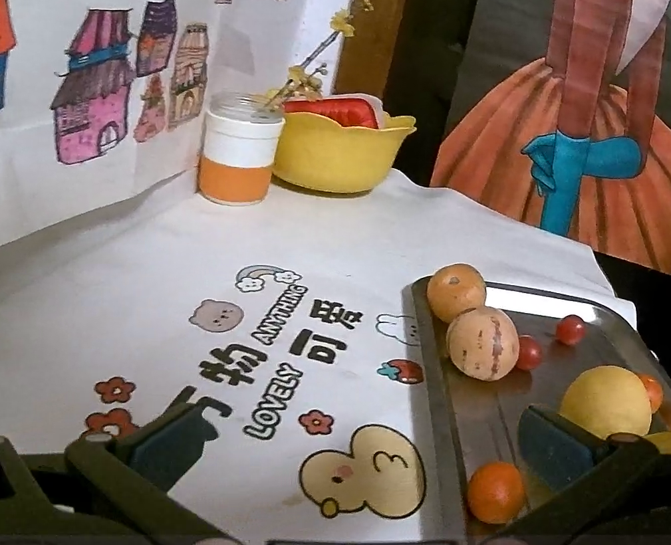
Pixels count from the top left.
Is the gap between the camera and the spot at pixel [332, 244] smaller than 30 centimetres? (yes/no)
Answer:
No.
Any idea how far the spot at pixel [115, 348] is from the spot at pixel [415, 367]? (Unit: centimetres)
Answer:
19.0 centimetres.
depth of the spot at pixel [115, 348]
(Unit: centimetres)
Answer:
27.1 centimetres.
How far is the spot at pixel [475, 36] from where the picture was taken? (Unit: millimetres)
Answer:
833 millimetres.
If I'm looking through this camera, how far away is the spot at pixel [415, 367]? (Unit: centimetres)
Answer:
31.7 centimetres.
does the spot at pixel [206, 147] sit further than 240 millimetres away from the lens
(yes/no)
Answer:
Yes.
